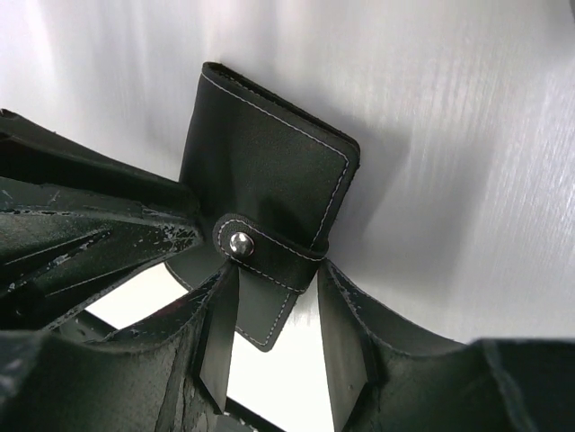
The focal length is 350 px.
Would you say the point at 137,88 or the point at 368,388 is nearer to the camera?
the point at 368,388

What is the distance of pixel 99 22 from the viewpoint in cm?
18.2

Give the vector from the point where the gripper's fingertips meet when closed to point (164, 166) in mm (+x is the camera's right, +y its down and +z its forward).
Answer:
(-62, -48, 39)

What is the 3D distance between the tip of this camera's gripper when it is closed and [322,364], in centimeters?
5.9

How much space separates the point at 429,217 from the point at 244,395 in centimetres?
16.0

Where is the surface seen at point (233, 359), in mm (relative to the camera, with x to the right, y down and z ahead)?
(-32, 83, 208)

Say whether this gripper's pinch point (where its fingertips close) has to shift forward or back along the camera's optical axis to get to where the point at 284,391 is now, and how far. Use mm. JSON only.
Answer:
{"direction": "forward", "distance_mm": 43}

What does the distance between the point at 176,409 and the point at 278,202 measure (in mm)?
85

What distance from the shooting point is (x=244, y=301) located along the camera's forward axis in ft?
0.499

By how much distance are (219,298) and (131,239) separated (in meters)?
0.055

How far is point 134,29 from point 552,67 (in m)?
0.173

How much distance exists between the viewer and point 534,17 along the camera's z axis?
0.093 meters

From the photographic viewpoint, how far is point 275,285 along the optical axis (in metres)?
0.141

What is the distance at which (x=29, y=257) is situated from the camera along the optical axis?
0.124 m

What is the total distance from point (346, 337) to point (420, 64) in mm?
86

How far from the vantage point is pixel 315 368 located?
0.174 metres

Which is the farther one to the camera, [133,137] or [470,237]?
[133,137]

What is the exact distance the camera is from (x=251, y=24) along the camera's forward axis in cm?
13.7

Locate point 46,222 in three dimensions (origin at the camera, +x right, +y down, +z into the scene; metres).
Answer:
(-0.082, 0.001, 0.119)

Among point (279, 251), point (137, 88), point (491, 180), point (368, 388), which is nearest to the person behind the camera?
point (368, 388)

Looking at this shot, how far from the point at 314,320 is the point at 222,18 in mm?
137

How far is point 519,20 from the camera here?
3.71 inches

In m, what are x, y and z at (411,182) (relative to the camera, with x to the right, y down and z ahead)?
(0.043, -0.013, 0.122)

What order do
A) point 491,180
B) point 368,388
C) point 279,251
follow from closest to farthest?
point 368,388 → point 491,180 → point 279,251

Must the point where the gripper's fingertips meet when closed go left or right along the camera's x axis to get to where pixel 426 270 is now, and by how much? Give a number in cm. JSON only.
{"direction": "right", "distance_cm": 5.5}

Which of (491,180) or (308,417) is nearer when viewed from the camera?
(491,180)

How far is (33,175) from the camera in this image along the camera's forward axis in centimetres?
13.2
